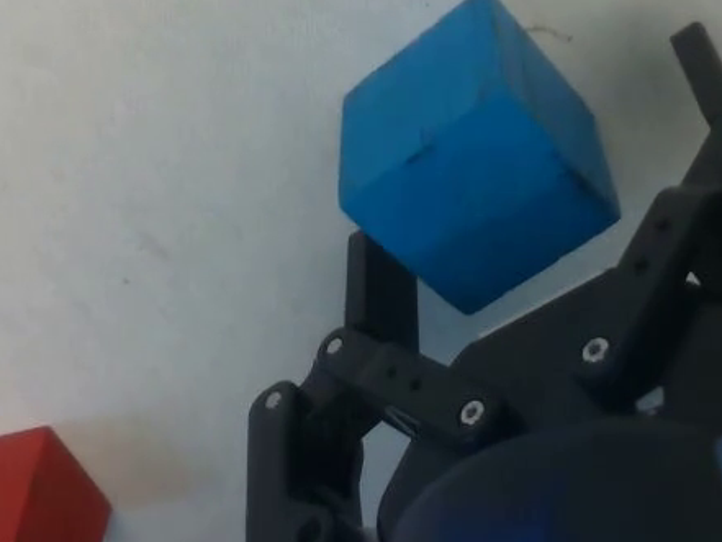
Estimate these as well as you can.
Going straight from the blue cube at (x=477, y=149) to the surface at (x=207, y=307) covers 13.0 cm.
The surface at (x=100, y=344) lies at a distance from the surface at (x=429, y=81) of about 15.5 cm.
The blue cube at (x=477, y=149) has a depth from the camera of 22.5 cm.
Seen from the camera, the surface at (x=383, y=202) lies at a depth of 23.4 cm.
The camera sees the surface at (x=429, y=81) at a depth of 24.1 cm.
The range from the camera to the surface at (x=41, y=398) is 35.1 cm.
The range from the camera to the surface at (x=100, y=344) is 33.4 cm.
